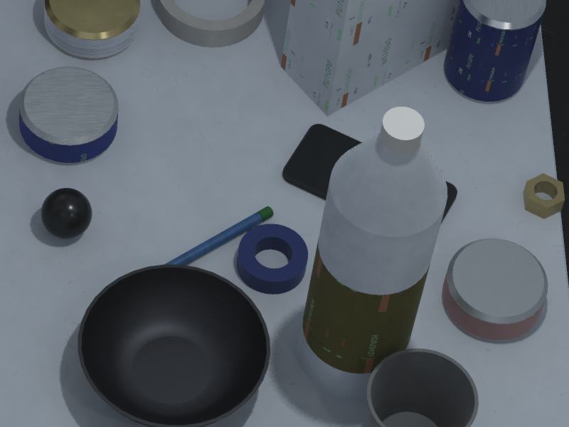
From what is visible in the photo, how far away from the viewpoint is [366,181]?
1612 mm

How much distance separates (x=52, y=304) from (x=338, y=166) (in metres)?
0.32

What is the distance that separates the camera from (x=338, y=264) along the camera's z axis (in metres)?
1.68

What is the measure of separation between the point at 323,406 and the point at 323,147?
0.839ft

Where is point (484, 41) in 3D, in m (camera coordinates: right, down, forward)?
(0.173, -0.149, 1.936)

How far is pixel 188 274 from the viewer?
5.976 ft

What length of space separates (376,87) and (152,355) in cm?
35.0

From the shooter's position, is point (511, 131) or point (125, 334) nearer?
point (125, 334)

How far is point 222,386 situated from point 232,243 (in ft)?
0.48

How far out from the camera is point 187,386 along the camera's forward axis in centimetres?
180.0

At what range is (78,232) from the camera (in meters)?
1.85

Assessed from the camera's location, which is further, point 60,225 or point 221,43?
point 221,43

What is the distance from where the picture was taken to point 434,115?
6.530 ft

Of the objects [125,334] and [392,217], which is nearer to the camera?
[392,217]

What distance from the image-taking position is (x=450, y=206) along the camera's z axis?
192.7 cm

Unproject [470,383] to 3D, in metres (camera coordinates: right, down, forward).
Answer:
(0.145, 0.133, 1.744)

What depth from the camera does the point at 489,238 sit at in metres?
1.88
